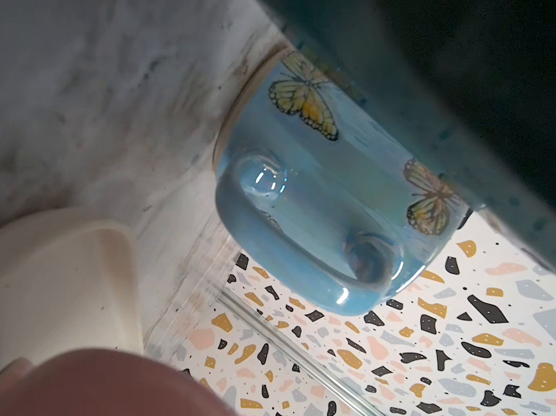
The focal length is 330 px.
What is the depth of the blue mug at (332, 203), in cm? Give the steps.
True size ~ 11.0 cm
Endpoints: (229, 115), (416, 276)
Size in the image = sqrt((416 - 229)**2 + (276 - 115)**2) = 247 px
Depth = focal length * true size / size in the image = 330 * 11.0 / 247 = 14.7 cm
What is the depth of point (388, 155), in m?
0.149
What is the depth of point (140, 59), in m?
0.088
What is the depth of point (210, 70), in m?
0.121
